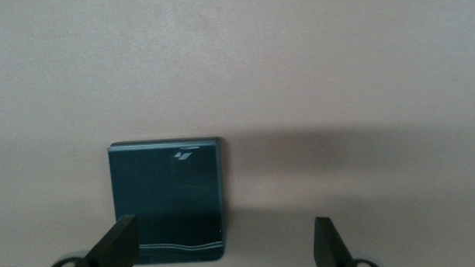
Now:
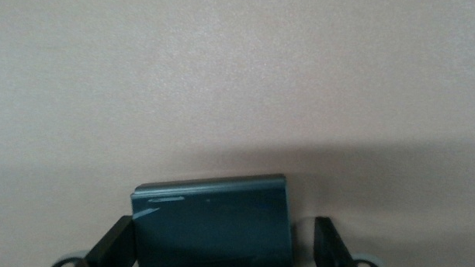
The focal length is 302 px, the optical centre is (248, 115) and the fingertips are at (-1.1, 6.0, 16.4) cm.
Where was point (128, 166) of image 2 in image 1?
[105, 129]
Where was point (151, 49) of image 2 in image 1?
[124, 42]
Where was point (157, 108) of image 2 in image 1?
[128, 87]
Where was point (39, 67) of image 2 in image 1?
[34, 51]
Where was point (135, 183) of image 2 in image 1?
[110, 141]
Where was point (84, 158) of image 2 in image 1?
[70, 123]
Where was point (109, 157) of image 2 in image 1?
[90, 122]
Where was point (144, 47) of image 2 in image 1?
[118, 41]
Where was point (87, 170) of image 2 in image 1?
[73, 131]
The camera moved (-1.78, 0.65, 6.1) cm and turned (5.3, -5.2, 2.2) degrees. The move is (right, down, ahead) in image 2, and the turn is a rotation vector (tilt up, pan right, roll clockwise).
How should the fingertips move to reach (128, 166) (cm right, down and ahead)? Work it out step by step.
In image 1: (105, 129)
Lens distortion: small
With the camera's turn undone = (105, 129) rotated by (-5.3, 5.2, -2.2) degrees = (137, 161)
Parallax in x = 137 - 128 = 9 px, too small to triangulate
Estimated depth ~ 15.6 cm
Right of the camera = (x - centre x) * depth / focal length = (128 - 248) * 15.6 / 302 = -6.2 cm
Down from the camera = (y - centre y) * depth / focal length = (166 - 115) * 15.6 / 302 = 2.6 cm
Offset = (right, down, depth) - fingertips = (-6.2, 2.6, 15.6) - (-1.1, 6.0, 16.4) = (-5.1, -3.4, -0.8) cm
Between the fingers? no
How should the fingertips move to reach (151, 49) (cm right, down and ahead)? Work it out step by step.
In image 1: (124, 42)
Lens distortion: small
With the camera's turn undone = (124, 42) rotated by (-5.3, 5.2, -2.2) degrees = (155, 77)
Parallax in y = 77 - 49 = 28 px
Pixels from centre = 77 - 115 = -38 px
Depth = (focal length * move down - pixels from centre * move ahead) / parallax = (302 * 0.65 - (-38) * 6.1) / 28 = (196.3 - (-231.8)) / 28 = 428.1 / 28 = 15.3 cm
Right of the camera = (x - centre x) * depth / focal length = (151 - 248) * 15.3 / 302 = -4.9 cm
Down from the camera = (y - centre y) * depth / focal length = (49 - 115) * 15.3 / 302 = -3.3 cm
Offset = (right, down, depth) - fingertips = (-4.9, -3.3, 15.3) - (-1.1, 6.0, 16.4) = (-3.8, -9.3, -1.1) cm
Between the fingers? no
